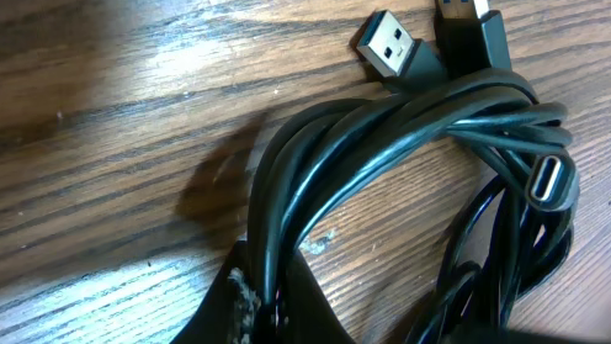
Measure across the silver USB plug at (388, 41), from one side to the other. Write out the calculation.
True span ≈ 1.3 cm
Opposite edges: (368, 61), (403, 28)
Span in pixels = sqrt((403 - 368)^2 + (61 - 28)^2) = 48 px
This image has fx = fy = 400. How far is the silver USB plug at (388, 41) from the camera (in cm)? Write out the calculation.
Depth = focal length * true span / span in pixels = 400 * 1.3 / 48 = 10.8 cm
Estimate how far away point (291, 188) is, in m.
0.08
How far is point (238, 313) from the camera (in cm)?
6.2
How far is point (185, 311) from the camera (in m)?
0.10
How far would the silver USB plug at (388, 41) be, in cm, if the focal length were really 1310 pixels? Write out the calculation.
Depth = focal length * true span / span in pixels = 1310 * 1.3 / 48 = 35.5 cm
